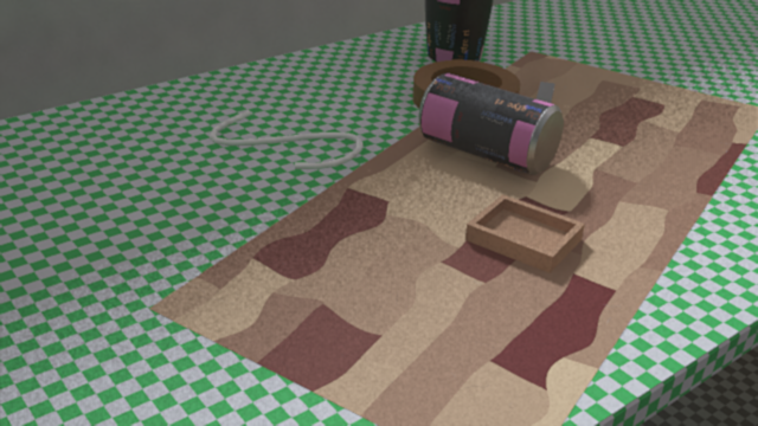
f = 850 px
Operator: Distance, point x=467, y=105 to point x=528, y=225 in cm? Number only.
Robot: 13.9
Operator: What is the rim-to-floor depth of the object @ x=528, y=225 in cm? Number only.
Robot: 1.0
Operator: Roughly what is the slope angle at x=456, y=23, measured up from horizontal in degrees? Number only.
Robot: 85
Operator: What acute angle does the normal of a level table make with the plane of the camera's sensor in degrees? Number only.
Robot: 32
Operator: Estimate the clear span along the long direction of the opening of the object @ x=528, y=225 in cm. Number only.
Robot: 6.5
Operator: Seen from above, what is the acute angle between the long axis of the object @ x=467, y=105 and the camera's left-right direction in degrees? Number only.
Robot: 36
